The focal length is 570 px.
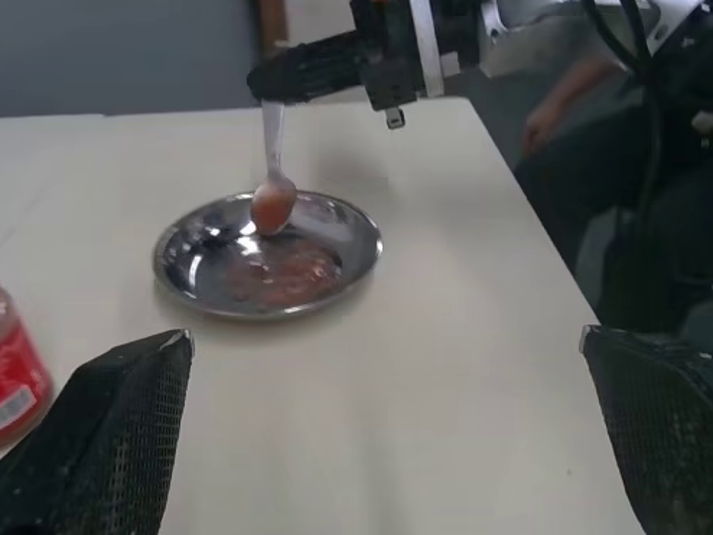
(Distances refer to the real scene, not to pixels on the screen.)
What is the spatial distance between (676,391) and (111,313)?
318mm

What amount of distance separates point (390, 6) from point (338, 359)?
0.190 m

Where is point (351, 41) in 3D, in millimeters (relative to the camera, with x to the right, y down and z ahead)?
(-3, -129, 332)

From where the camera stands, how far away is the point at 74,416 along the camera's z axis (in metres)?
0.064

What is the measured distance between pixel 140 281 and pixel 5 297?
0.115 meters

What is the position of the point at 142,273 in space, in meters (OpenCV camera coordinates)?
(-0.138, 0.004, 0.366)

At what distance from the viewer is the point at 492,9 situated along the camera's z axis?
0.312 meters

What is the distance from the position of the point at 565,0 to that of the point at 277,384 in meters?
0.240

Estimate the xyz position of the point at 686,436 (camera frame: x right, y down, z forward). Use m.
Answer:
(0.041, 0.021, 0.071)

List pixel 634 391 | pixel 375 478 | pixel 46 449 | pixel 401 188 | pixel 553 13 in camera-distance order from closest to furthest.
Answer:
pixel 46 449 → pixel 634 391 → pixel 375 478 → pixel 553 13 → pixel 401 188

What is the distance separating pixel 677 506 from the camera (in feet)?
0.240

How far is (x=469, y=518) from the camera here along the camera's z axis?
221mm

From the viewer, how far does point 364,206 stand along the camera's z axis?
1.406 feet

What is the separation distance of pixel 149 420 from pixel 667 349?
0.235ft

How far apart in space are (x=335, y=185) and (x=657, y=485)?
39.8 centimetres

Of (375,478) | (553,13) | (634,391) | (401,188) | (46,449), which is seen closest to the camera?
(46,449)

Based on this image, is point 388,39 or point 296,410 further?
point 388,39

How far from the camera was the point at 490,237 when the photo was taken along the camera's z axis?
1.282ft

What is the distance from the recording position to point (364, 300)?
0.337 metres

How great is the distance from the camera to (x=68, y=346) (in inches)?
12.15

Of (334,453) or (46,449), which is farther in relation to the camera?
(334,453)

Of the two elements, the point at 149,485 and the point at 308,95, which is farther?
the point at 308,95

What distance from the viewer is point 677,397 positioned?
73 millimetres
